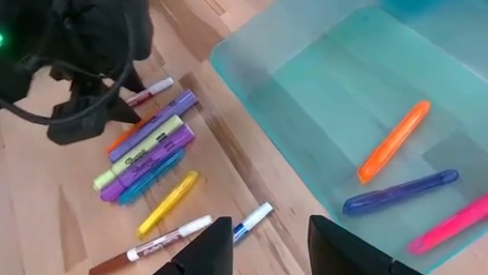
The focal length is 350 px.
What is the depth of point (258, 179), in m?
0.325
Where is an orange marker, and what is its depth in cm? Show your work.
Pixel: (395, 139)
Endpoints: (360, 180), (428, 102)
Apparent size = √((428 - 360)² + (180 - 102)²) = 103 px
True size ≈ 8.9 cm
Distance from the camera = focal length × true size / apparent size = 350 × 8.9 / 103 = 30.2 cm
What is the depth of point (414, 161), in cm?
28.0
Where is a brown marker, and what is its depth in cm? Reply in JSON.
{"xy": [143, 249], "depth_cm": 32.9}
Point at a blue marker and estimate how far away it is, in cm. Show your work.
Pixel: (143, 184)
Endpoints: (120, 204), (181, 150)
Apparent size = √((181 - 120)² + (204 - 150)²) = 81 px
True size ≈ 8.7 cm
Distance from the camera = focal length × true size / apparent size = 350 × 8.7 / 81 = 37.6 cm
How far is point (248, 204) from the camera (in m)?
0.319
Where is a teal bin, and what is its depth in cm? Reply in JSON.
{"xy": [361, 46], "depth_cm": 34.2}
